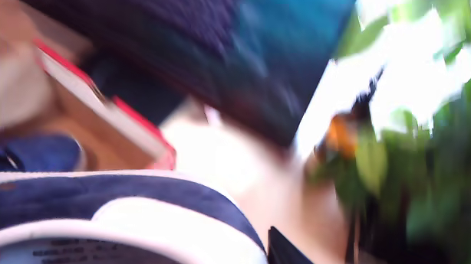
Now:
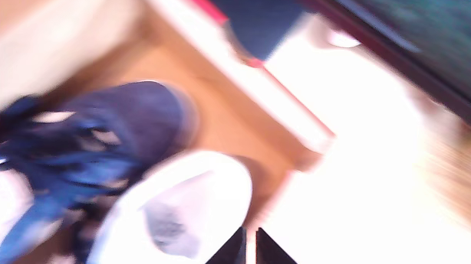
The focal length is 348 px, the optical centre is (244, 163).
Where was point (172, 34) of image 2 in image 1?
[73, 103]
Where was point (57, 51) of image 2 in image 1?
out of view
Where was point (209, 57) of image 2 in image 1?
[94, 113]
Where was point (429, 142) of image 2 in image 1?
[278, 188]
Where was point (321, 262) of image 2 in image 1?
out of view
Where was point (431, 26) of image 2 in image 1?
[222, 84]
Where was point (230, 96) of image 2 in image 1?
[113, 144]
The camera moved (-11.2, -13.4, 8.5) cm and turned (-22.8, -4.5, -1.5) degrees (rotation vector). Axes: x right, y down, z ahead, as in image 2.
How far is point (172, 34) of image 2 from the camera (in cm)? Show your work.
In image 1: (73, 103)
Lens distortion: small
With the camera's turn undone = (73, 103) rotated by (22.8, 4.5, 1.5) degrees = (85, -59)
Parallax in y = -59 − 34 = -93 px
Pixels from centre = -59 − 163 = -222 px
Depth = (focal length × move down − pixels from centre × move ahead) ÷ parallax = (348 × (-13.4) − (-222) × 8.5) ÷ (-93) = (-4663.2 − (-1887)) ÷ (-93) = -2776.2 ÷ (-93) = 29.9 cm
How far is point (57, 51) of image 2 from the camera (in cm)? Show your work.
In image 1: out of view, so can't triangulate
Estimated depth ≈ 29.0 cm
